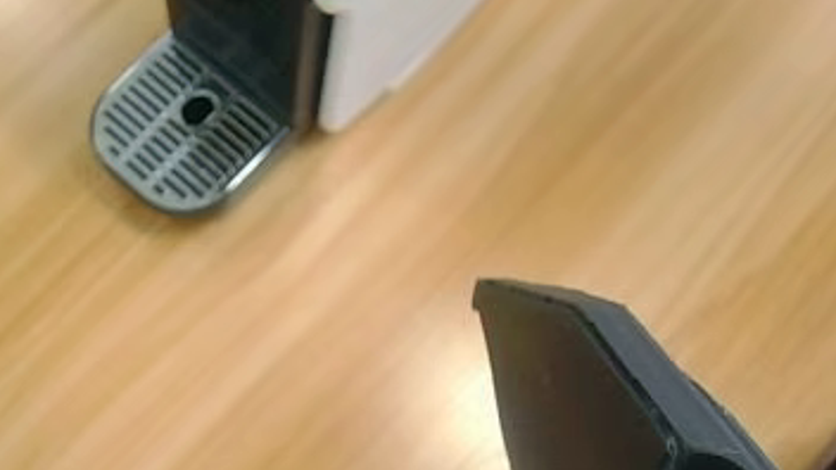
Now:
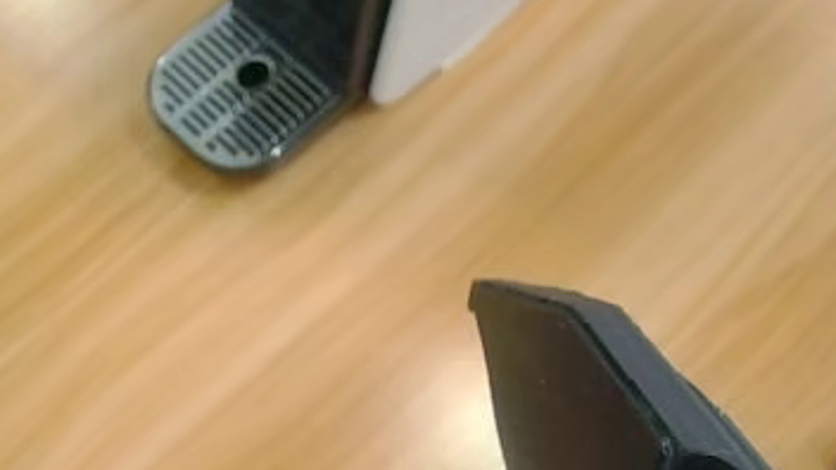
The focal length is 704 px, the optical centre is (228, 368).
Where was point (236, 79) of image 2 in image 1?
[180, 117]
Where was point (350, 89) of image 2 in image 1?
[296, 122]
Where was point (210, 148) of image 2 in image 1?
[158, 191]
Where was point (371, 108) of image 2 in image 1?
[321, 135]
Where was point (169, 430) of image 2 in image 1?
out of view
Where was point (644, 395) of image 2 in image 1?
on the gripper
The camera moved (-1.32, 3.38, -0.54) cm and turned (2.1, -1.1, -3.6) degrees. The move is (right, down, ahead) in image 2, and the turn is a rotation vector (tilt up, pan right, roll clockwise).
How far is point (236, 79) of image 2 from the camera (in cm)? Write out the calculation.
Match in image 1: (180, 117)
Lens distortion: small
With the camera's turn undone = (180, 117) rotated by (-2.1, 1.1, 3.6) degrees = (209, 144)
Shift in y = 144 - 79 = 65 px
Pixels from centre = 144 - 368 = -224 px
Depth = (focal length · move down - pixels from centre · move ahead) / shift = (704 · 3.38 - (-224) · (-0.54)) / 65 = (2379.52 - 120.96) / 65 = 2258.56 / 65 = 34.7 cm
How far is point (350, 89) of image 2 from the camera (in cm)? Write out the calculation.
Match in image 1: (296, 122)
Lens distortion: small
With the camera's turn undone = (296, 122) rotated by (-2.1, 1.1, 3.6) degrees = (323, 155)
Shift in y = 155 - 89 = 66 px
Pixels from centre = 155 - 368 = -213 px
Depth = (focal length · move down - pixels from centre · move ahead) / shift = (704 · 3.38 - (-213) · (-0.54)) / 66 = (2379.52 - 115.02) / 66 = 2264.5 / 66 = 34.3 cm
